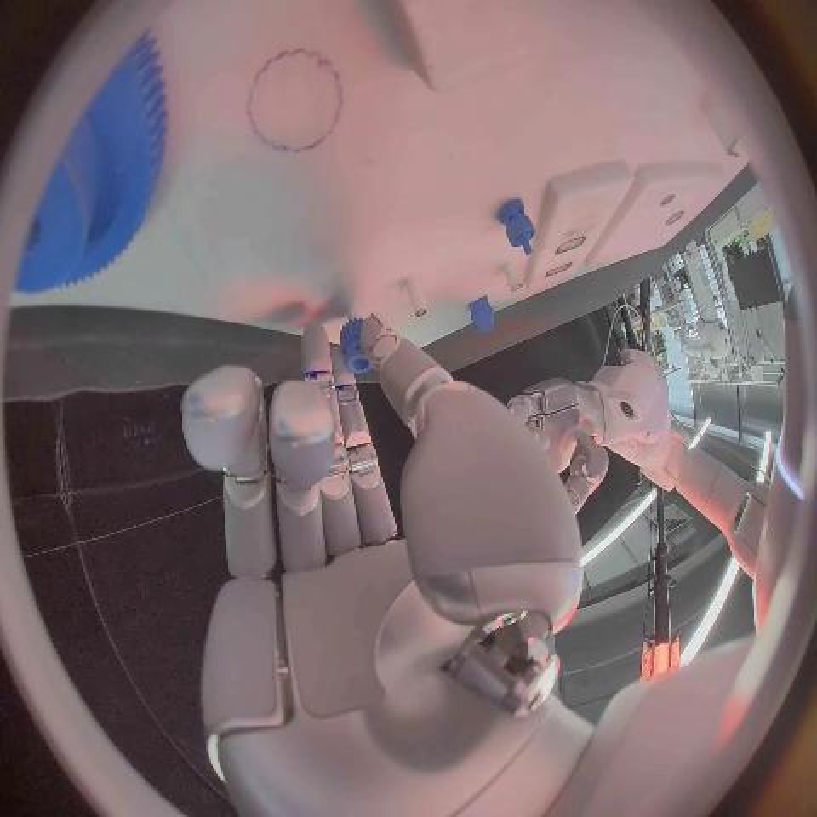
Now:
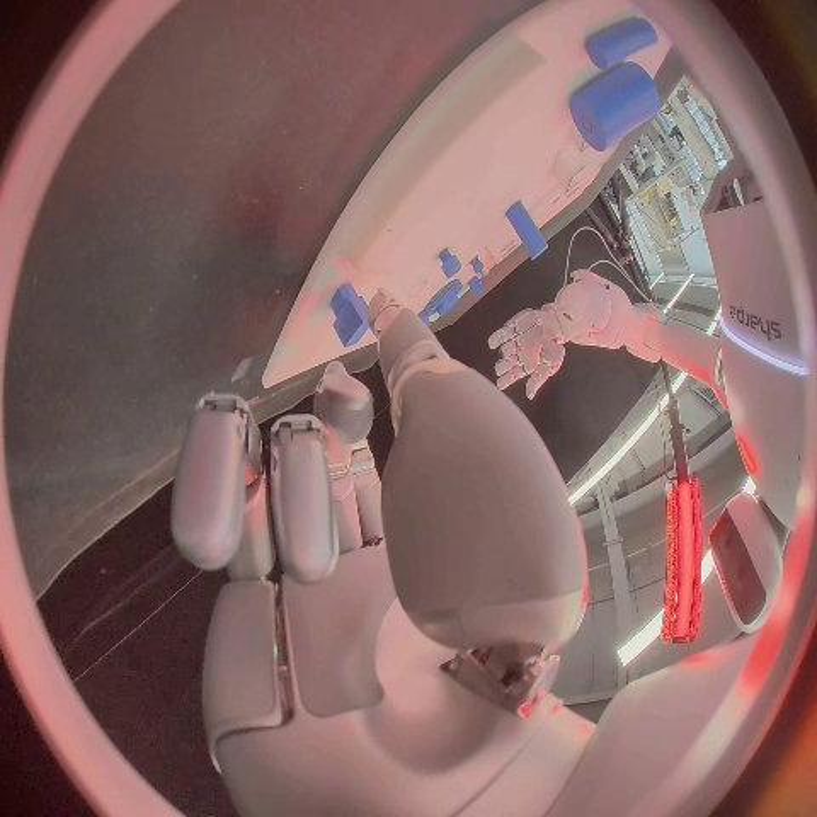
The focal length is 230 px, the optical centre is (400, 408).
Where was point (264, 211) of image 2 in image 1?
moved
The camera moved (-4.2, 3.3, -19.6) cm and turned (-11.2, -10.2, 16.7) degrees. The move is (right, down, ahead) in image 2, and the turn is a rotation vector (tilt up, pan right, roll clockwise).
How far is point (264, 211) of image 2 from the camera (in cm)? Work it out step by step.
Match in image 1: it moved, so can't triangulate
Depth ~ 5.7 cm
